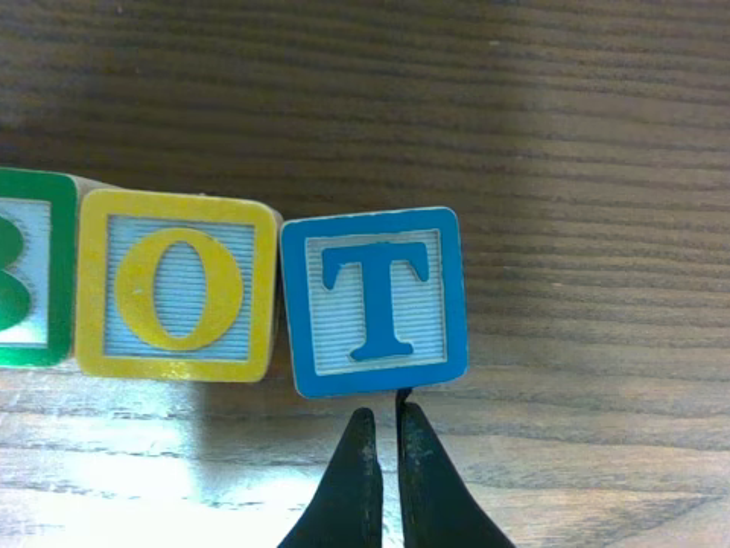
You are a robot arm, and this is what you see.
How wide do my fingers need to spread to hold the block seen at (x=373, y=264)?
About 30 millimetres.

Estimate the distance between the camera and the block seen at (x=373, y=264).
About 82 millimetres.

